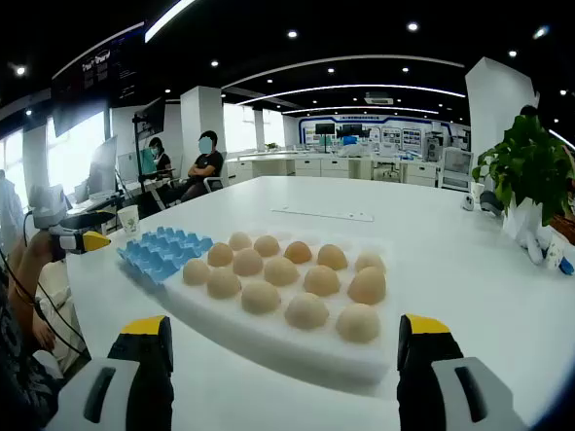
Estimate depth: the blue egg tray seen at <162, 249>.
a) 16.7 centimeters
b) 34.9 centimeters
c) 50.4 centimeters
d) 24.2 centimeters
b
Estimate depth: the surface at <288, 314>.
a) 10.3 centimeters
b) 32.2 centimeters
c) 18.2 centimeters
c
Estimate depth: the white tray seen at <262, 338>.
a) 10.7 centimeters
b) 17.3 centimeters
b
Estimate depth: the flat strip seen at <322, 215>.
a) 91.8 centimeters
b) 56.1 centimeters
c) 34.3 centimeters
b
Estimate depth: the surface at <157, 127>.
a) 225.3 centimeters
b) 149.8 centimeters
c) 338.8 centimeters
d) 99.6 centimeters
b
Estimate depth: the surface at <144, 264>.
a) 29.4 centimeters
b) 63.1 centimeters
a
